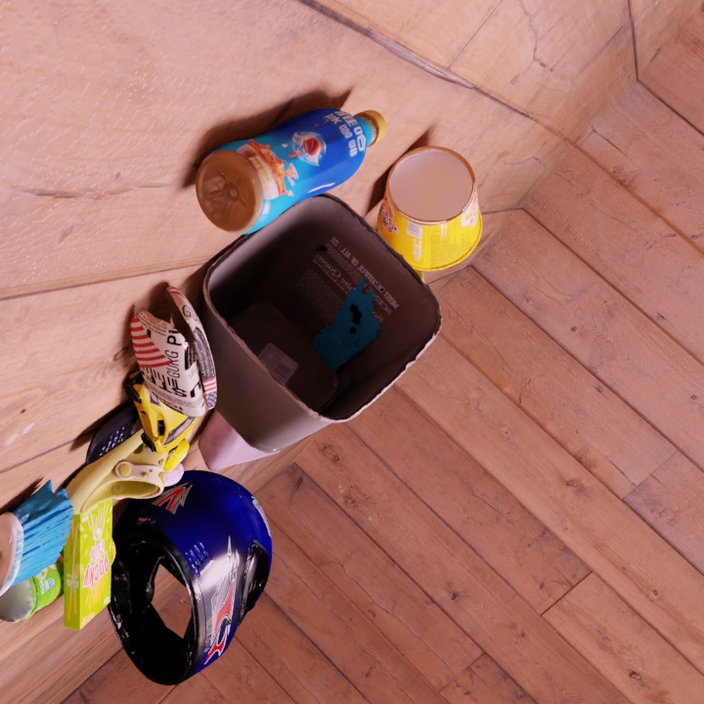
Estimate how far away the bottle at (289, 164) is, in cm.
71.5
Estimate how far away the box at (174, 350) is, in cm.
83.3
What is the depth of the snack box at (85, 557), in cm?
112.5
